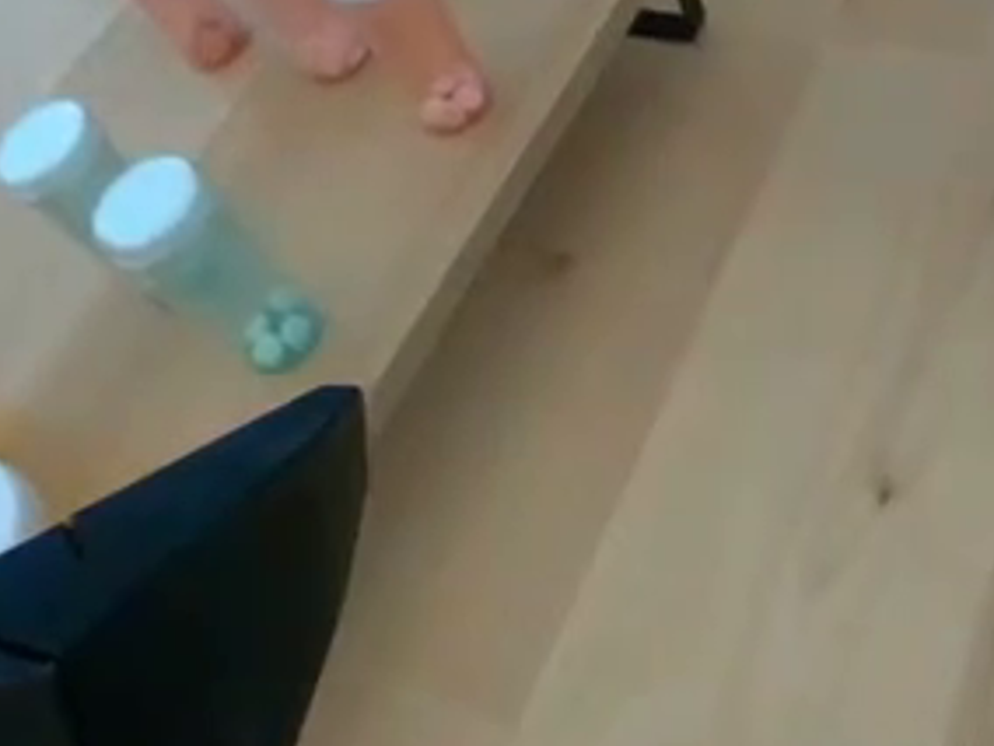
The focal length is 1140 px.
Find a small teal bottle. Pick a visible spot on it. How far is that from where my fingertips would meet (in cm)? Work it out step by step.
Where the fingertips would meet: pixel (710, 456), depth: about 11.0 cm
Small teal bottle: pixel (169, 232), depth: about 24.9 cm
Ahead = object depth - fingertip depth = 24.9 - 11.0 = 13.9 cm
Right of the fingertips: about -10.6 cm
Down from the fingertips: about -2.5 cm
Total distance = sqrt(ahead^2 + right^2 + down^2) = sqrt(13.9^2 + (-10.6)^2 + (-2.5)^2) = 17.7 cm
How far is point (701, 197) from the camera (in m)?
0.346
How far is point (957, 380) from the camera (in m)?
0.289
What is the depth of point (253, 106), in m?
0.362
